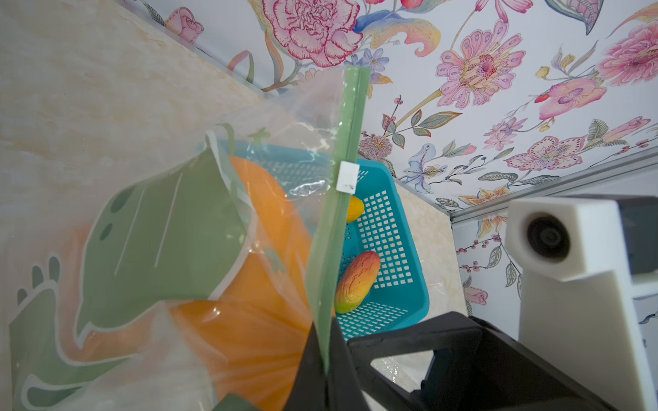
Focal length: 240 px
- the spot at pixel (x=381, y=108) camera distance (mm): 505
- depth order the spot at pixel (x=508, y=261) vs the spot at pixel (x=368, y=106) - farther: spot at pixel (x=508, y=261)
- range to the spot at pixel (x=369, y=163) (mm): 431
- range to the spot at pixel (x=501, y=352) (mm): 123
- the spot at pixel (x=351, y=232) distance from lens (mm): 486
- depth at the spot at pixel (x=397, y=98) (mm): 482
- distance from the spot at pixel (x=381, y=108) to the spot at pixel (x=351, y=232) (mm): 257
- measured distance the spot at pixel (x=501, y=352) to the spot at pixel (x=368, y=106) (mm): 465
